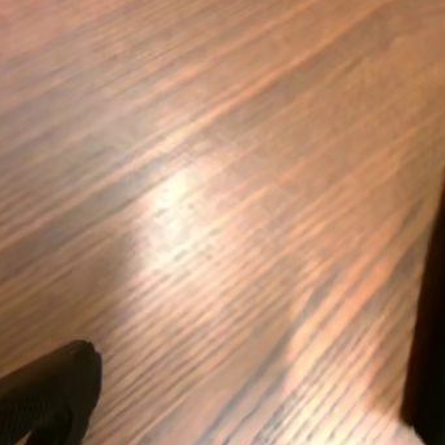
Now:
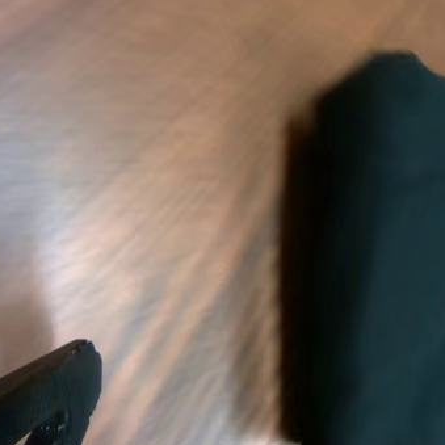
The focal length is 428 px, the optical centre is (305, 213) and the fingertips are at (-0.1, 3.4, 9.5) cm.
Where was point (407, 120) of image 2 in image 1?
out of view
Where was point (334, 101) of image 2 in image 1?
out of view
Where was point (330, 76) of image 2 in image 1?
out of view
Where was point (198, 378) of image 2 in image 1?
[350, 352]
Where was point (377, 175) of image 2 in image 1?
out of view
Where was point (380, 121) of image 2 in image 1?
out of view
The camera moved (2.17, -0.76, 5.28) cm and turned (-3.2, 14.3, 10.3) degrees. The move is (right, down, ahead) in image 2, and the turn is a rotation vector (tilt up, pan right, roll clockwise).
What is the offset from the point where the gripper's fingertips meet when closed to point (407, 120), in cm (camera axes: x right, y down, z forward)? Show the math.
Same point in image 1: out of view, so can't triangulate
Depth ≈ 16.9 cm
Right of the camera = (x − centre x) × depth ÷ focal length = (407 − 305) × 16.9 ÷ 428 = 4.0 cm
Down from the camera = (y − centre y) × depth ÷ focal length = (120 − 213) × 16.9 ÷ 428 = -3.7 cm
Offset = (right, down, depth) − fingertips = (4.0, -3.7, 16.9) − (-0.1, 3.4, 9.5) = (4.1, -7.1, 7.4) cm
Would the fingertips close on that exact spot? no
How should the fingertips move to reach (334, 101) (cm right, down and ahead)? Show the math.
Same point in image 1: out of view, so can't triangulate
Depth ≈ 18.2 cm
Right of the camera = (x − centre x) × depth ÷ focal length = (334 − 305) × 18.2 ÷ 428 = 1.2 cm
Down from the camera = (y − centre y) × depth ÷ focal length = (101 − 213) × 18.2 ÷ 428 = -4.8 cm
Offset = (right, down, depth) − fingertips = (1.2, -4.8, 18.2) − (-0.1, 3.4, 9.5) = (1.3, -8.2, 8.7) cm
Would the fingertips close on that exact spot? no
